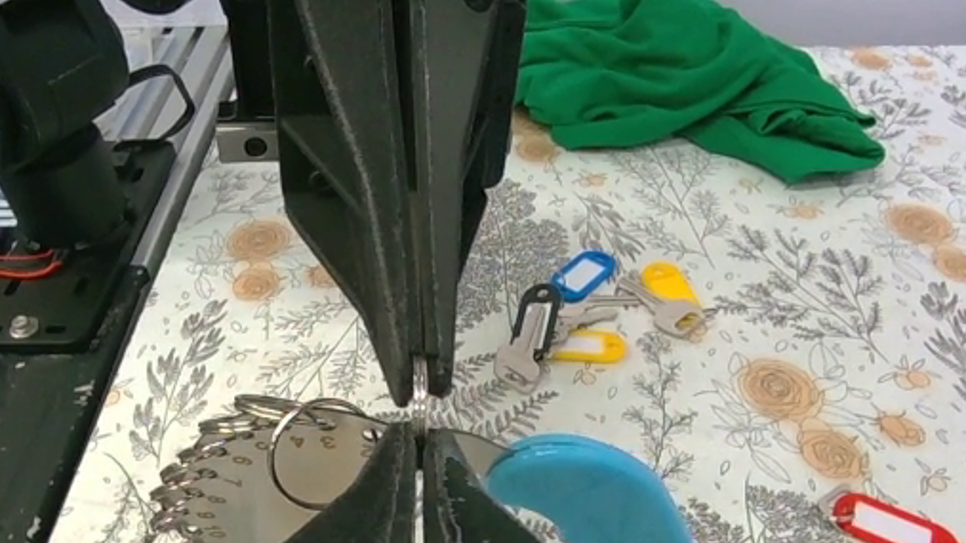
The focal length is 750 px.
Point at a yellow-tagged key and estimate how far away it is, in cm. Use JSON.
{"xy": [601, 347], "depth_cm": 38.3}
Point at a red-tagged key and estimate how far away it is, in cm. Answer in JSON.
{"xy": [867, 519], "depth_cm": 30.9}
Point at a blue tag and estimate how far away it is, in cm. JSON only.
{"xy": [593, 267], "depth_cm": 42.5}
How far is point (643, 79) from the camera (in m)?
0.501
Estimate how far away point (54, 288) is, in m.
0.414
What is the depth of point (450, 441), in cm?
13.4
